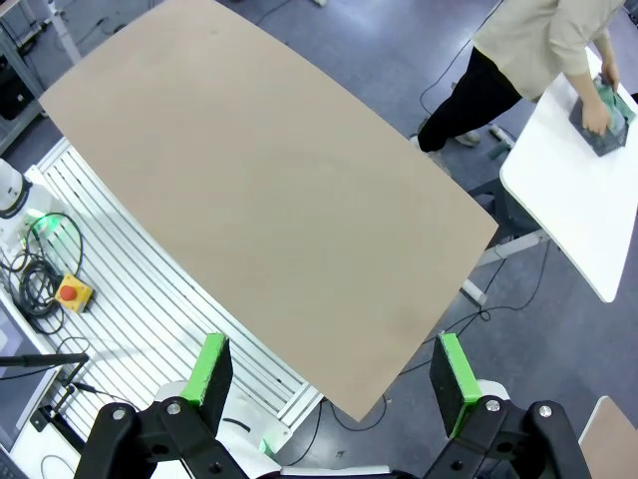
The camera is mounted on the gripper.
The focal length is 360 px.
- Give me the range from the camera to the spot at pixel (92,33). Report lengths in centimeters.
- about 179.6 cm
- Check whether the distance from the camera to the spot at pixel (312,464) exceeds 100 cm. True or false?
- true
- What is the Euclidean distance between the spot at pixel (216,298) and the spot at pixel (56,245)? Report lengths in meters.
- about 0.530 m
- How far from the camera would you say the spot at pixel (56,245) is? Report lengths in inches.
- about 31.7 in
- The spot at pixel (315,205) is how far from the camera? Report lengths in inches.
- about 31.4 in
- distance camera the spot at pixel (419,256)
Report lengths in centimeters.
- about 80.8 cm
